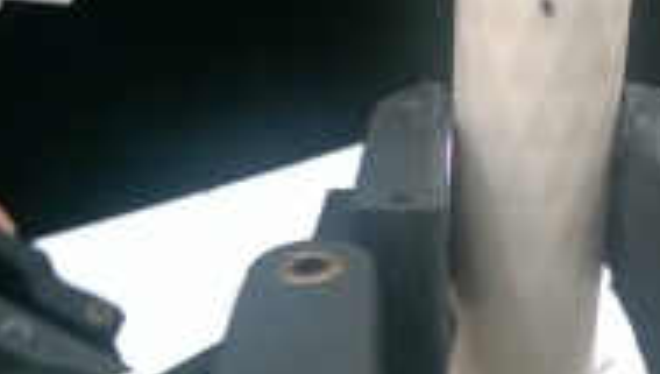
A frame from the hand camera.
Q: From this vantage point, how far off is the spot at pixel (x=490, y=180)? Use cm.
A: approximately 9.1 centimeters
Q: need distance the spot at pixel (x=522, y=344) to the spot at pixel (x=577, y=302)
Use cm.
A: approximately 0.9 centimeters
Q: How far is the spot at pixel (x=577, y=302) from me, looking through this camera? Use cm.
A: approximately 9.3 centimeters
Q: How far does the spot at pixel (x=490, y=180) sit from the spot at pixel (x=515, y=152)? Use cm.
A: approximately 0.5 centimeters
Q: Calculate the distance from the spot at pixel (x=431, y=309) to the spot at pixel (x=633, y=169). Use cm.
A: approximately 3.0 centimeters
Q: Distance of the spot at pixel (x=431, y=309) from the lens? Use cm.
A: approximately 7.9 centimeters
